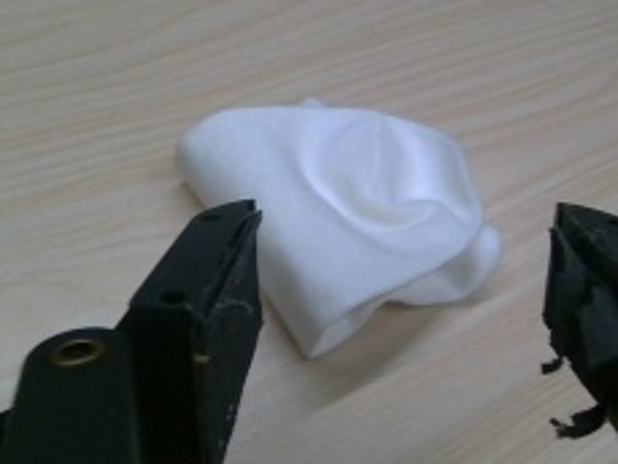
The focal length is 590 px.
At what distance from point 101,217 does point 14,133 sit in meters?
0.049

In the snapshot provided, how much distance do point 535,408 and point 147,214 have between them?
13.3 cm

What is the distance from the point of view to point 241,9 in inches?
10.50

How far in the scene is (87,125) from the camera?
214 mm

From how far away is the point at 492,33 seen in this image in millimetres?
275

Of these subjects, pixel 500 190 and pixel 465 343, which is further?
pixel 500 190

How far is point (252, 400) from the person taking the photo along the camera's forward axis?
0.521 feet

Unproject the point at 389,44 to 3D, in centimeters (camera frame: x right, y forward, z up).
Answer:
(3.7, 26.1, 8.5)

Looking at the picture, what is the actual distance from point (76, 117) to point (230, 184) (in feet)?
0.256

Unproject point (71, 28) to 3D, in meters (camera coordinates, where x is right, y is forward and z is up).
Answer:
(-0.098, 0.247, 0.084)

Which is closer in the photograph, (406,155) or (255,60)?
(406,155)

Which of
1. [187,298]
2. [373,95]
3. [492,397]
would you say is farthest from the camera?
[373,95]

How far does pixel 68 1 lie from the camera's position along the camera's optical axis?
258 millimetres

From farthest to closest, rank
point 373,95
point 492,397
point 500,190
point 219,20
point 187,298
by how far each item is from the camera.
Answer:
point 219,20
point 373,95
point 500,190
point 492,397
point 187,298

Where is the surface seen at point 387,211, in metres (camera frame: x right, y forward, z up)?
(0.023, 0.168, 0.006)

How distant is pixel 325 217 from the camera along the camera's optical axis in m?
0.165

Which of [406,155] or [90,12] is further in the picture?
[90,12]

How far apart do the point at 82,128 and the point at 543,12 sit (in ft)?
0.755

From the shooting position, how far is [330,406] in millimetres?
159

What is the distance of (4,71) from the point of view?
0.746ft

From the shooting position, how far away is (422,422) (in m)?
0.158

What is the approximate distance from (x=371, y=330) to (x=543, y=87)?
15.1 centimetres

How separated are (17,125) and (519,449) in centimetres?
19.4
